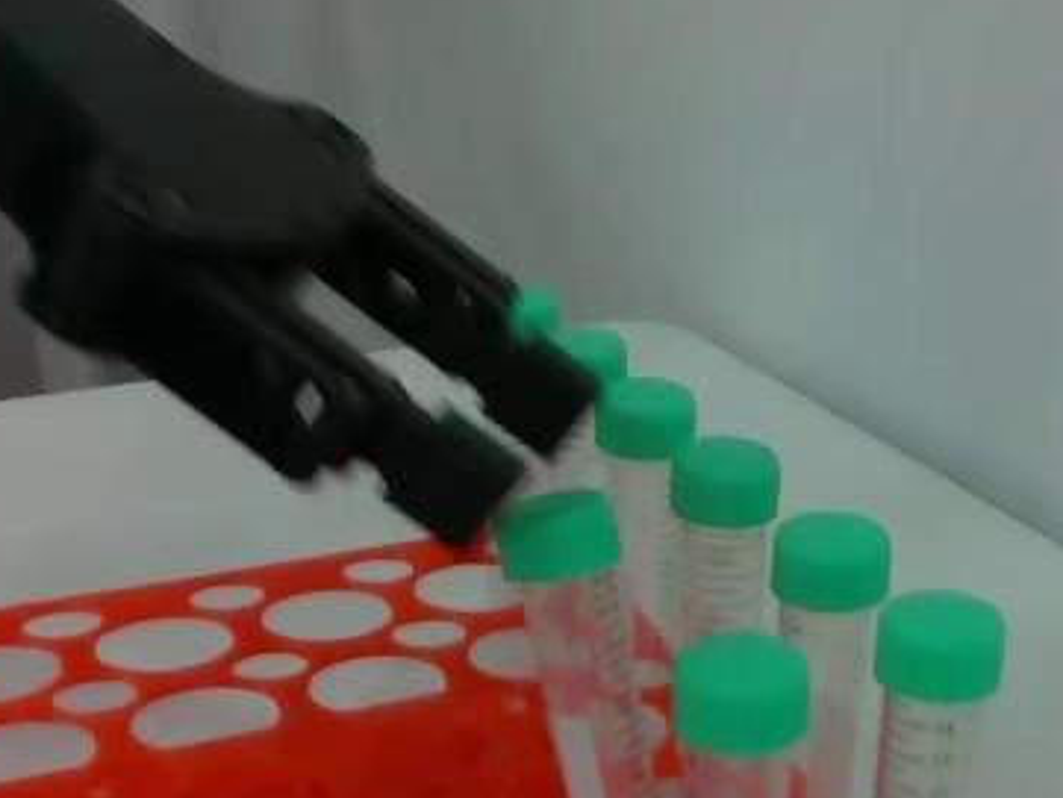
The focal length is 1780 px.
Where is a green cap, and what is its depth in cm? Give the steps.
Position in the image: (743, 687)
Edges: (675, 694), (808, 694)
Size in pixels = 808 − 675 = 133 px
Physical size ≈ 2.1 cm
Distance = focal length × physical size / size in pixels = 1780 × 2.1 / 133 = 28.1 cm
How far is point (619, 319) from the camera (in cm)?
86.7
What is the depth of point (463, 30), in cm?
91.9
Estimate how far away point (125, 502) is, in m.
0.625
